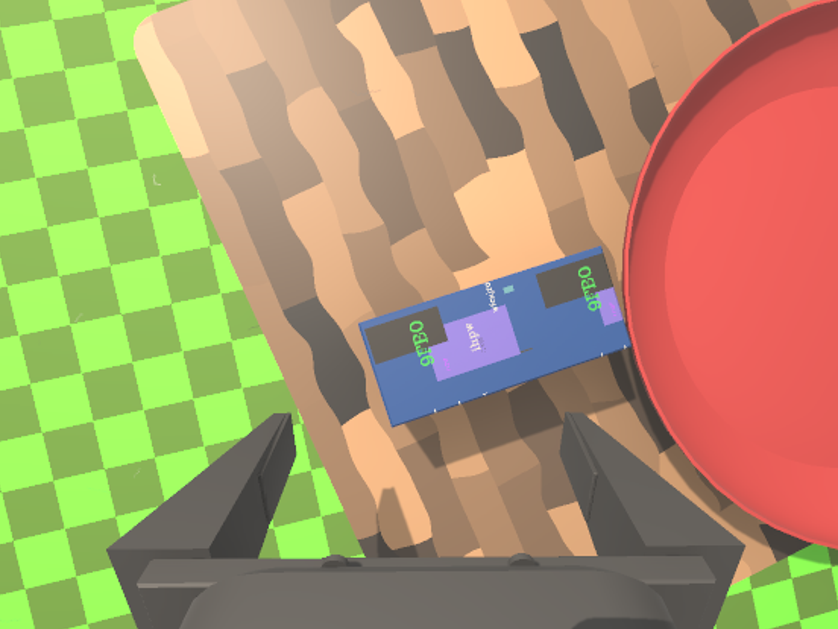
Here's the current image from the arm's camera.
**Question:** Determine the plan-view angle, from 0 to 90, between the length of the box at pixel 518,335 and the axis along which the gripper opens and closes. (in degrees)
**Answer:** 18

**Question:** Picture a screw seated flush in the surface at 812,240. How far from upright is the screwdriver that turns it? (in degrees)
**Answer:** 0

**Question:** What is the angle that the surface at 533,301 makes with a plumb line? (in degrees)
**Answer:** 90

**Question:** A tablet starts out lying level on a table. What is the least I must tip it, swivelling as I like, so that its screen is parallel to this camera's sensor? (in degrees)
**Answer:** 3

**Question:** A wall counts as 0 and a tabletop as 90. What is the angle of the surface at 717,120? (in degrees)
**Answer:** 67

